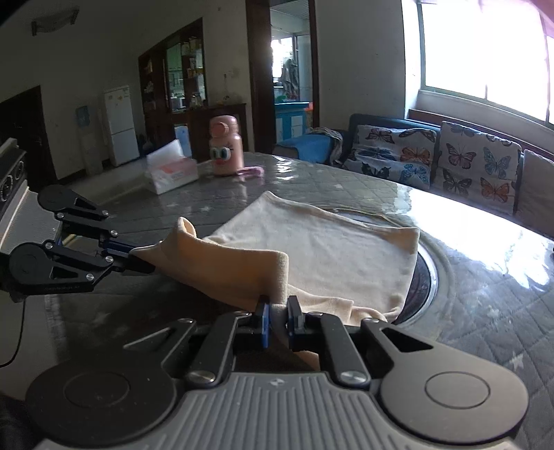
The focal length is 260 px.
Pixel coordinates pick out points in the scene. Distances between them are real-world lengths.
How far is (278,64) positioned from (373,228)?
4.180m

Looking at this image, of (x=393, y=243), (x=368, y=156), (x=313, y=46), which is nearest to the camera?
(x=393, y=243)

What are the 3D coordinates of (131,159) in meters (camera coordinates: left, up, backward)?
(2.606, 1.444, -3.934)

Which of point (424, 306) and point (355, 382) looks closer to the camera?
point (355, 382)

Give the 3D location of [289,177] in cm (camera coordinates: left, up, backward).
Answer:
(-3.0, 15.3, -61.4)

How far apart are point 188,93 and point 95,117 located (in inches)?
80.46

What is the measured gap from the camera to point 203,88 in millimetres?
3071

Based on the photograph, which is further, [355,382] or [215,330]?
[215,330]

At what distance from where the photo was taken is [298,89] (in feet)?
12.603

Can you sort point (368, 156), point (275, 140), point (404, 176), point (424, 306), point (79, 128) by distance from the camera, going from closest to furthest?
point (424, 306) → point (404, 176) → point (368, 156) → point (275, 140) → point (79, 128)

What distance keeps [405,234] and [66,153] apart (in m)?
5.241

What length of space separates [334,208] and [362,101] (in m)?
1.838

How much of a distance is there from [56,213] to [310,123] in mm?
4045

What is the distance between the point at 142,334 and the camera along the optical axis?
23.4 centimetres

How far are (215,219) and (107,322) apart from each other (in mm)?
257

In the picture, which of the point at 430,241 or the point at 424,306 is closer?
the point at 424,306

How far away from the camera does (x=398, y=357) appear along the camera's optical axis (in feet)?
0.202

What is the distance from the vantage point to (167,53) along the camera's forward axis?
3492 mm

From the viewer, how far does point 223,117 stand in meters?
0.587

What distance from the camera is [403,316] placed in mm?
245

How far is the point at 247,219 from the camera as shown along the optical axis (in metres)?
0.410

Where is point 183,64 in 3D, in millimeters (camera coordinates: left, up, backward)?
(1424, 2677, -3068)

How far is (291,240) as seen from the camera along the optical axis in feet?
1.186
